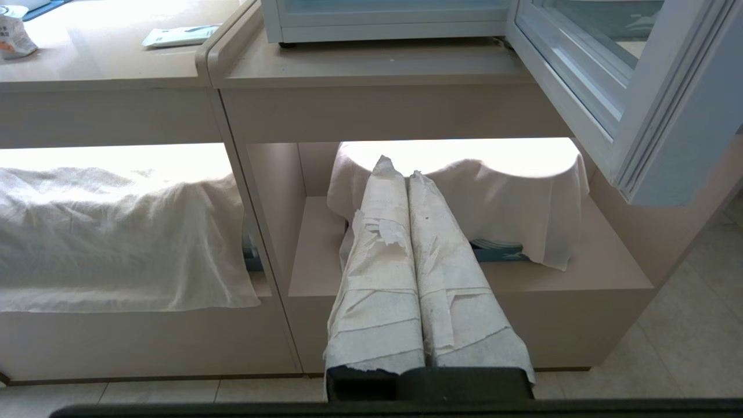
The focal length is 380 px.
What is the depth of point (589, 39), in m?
0.358
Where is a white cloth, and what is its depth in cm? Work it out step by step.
Pixel: (512, 182)
Opposite edges: (337, 152), (580, 207)
Span in pixels = √((580 - 337)² + (207 - 152)²) = 249 px
True span ≈ 53.2 cm
Depth = focal length × true span / span in pixels = 380 × 53.2 / 249 = 81.2 cm
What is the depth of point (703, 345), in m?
1.184
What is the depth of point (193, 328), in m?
0.906
